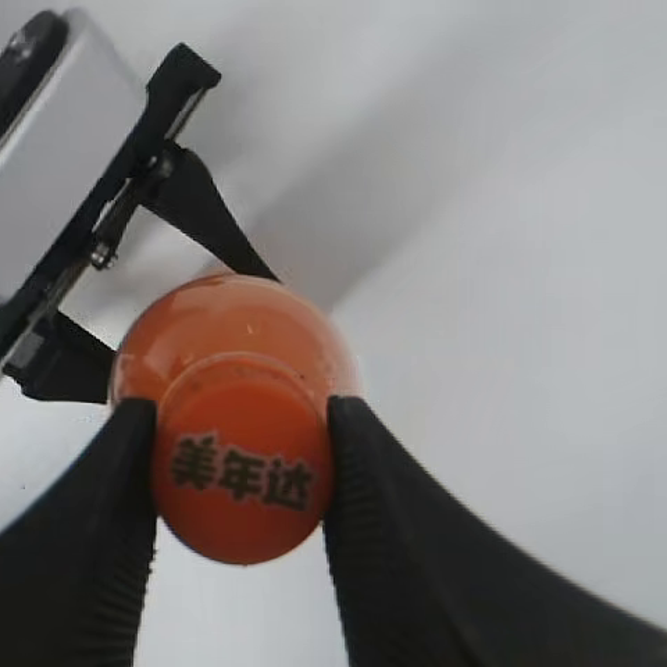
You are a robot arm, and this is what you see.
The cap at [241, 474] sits 19 millimetres from the gripper's fingertips.
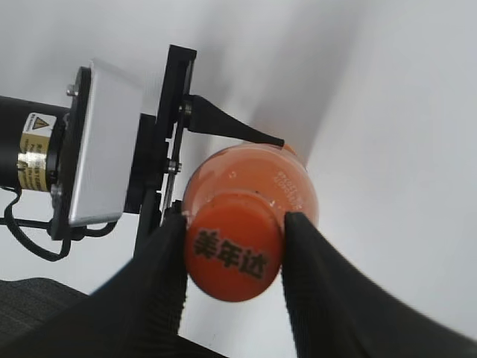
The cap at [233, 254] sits 18 millimetres from the gripper's fingertips.
